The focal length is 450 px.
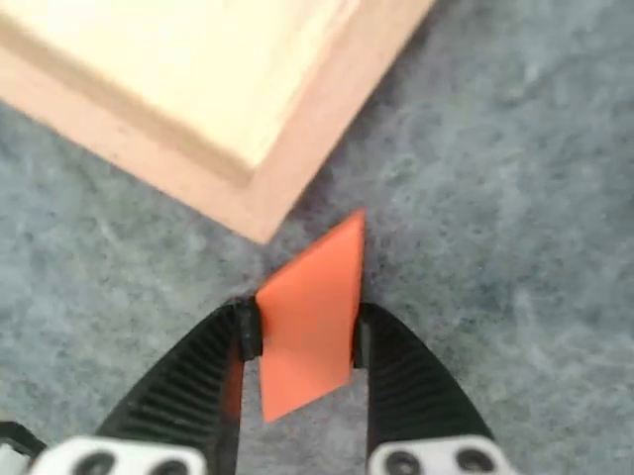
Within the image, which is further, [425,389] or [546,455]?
[546,455]

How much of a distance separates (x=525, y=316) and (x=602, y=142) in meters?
0.046

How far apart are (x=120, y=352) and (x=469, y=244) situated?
0.103m

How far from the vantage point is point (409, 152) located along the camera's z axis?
97 mm

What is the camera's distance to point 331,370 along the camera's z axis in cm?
11.8

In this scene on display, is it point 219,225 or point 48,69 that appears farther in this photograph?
point 219,225

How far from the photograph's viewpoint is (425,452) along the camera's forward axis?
74mm

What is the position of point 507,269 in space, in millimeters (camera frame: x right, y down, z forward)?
(44, 8, 110)

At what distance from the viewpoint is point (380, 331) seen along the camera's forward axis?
10.7 cm

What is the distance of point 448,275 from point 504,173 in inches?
1.12

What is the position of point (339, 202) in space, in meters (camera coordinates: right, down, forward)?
(0.003, -0.008, 0.103)

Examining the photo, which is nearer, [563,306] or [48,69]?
[48,69]

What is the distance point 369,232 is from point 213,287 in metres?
0.044

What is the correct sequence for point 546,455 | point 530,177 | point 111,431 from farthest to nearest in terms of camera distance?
point 546,455
point 530,177
point 111,431

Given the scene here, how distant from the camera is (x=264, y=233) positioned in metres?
0.097

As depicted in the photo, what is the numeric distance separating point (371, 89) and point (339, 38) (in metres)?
0.011

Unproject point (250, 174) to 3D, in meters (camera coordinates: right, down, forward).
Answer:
(-0.017, -0.014, 0.097)

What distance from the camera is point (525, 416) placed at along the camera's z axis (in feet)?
0.440

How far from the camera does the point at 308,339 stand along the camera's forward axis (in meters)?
0.114

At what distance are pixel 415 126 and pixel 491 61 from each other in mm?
18

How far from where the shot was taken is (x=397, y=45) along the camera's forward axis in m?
0.078

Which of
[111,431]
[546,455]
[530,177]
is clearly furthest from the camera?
[546,455]

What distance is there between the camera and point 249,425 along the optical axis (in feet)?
0.472
